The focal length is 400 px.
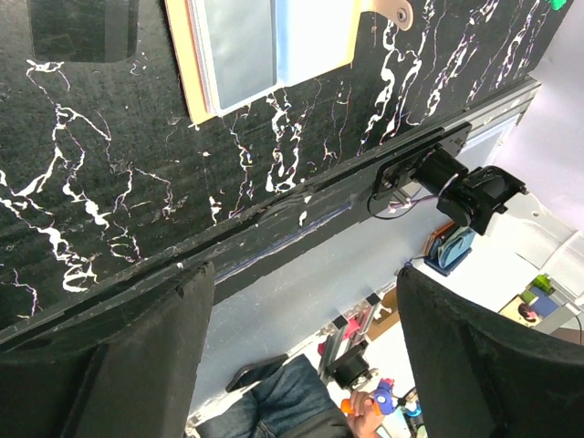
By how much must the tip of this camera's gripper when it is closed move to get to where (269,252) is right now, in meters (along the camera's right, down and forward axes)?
(-0.033, 0.025, 0.372)

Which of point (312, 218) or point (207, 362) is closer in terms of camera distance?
point (312, 218)

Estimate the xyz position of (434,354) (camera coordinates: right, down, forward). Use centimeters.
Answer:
(3.8, 3.6, 10.3)

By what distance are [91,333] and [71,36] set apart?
0.659 feet

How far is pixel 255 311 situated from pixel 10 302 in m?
0.35

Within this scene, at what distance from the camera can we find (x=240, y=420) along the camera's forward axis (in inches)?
43.24

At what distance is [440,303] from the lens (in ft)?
0.33

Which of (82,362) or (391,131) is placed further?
(391,131)

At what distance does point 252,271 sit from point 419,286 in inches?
16.45

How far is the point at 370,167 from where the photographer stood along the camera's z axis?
1.741 ft

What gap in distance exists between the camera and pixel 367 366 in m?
1.15

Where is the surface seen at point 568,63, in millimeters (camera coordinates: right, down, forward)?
(462, -259, 632)

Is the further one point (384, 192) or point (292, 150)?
point (384, 192)

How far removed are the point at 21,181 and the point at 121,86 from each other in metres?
0.09

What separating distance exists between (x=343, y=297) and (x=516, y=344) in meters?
0.80

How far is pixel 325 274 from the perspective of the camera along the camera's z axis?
689 millimetres

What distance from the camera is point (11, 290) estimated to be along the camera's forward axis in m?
0.31

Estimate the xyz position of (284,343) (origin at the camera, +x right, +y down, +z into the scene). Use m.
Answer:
(-0.015, 0.259, 0.820)

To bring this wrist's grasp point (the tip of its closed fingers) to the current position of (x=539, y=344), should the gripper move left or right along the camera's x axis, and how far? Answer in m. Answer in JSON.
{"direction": "right", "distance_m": 0.042}

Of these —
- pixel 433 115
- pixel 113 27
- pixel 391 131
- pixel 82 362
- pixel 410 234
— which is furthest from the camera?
pixel 410 234

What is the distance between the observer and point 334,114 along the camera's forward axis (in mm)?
404

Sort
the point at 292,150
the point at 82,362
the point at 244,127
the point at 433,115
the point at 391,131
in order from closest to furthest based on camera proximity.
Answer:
1. the point at 82,362
2. the point at 244,127
3. the point at 292,150
4. the point at 391,131
5. the point at 433,115

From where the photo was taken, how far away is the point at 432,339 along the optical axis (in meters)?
0.10

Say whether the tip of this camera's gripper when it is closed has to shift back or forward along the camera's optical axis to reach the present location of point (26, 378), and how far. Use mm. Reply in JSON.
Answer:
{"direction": "back", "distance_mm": 96}

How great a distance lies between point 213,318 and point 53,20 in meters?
0.42

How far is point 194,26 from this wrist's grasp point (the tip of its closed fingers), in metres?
0.18

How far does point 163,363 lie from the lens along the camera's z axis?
102 mm
